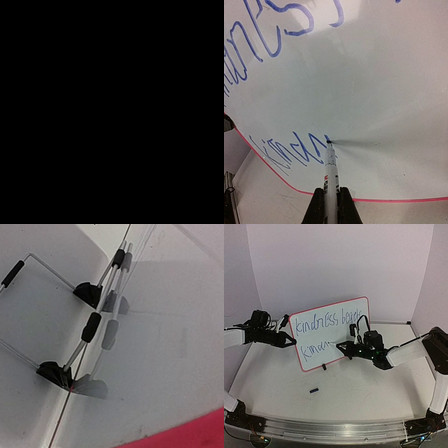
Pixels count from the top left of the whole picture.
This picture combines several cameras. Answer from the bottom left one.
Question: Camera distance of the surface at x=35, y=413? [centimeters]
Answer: Looks like 25.4cm.

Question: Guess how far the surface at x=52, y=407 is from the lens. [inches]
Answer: Roughly 10.6in from the viewpoint.

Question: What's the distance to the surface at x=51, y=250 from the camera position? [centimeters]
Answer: Maybe 38.2cm.

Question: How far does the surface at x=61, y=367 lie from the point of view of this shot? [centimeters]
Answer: The surface at x=61, y=367 sits about 29.8cm away.

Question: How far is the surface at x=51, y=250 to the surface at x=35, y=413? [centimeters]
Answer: approx 28.2cm

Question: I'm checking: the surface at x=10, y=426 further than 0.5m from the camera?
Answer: No

